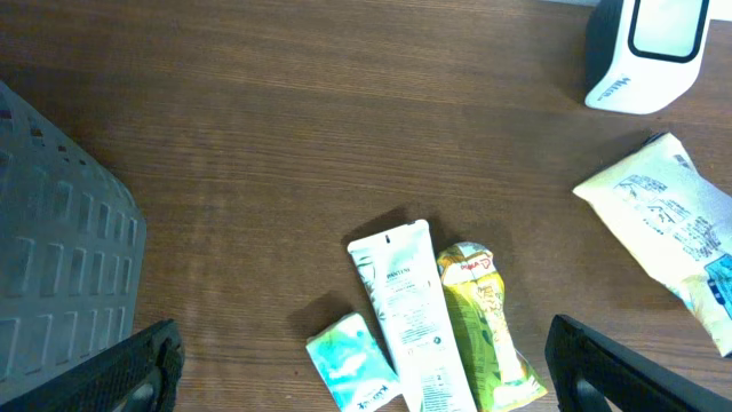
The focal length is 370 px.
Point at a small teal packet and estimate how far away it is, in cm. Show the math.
Location: (355, 370)
Endpoints: (326, 383), (380, 351)
Size in pixels = sqrt((380 - 326)^2 + (383 - 351)^2) = 63 px
Actual size ≈ 5.1 cm
Distance from the camera = focal length * actual size / size in pixels = 370 * 5.1 / 63 = 30.0 cm
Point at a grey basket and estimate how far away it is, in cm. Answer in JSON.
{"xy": [72, 222], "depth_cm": 21.4}
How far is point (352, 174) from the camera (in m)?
0.374
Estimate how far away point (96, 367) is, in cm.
6.8
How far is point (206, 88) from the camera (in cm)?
38.1
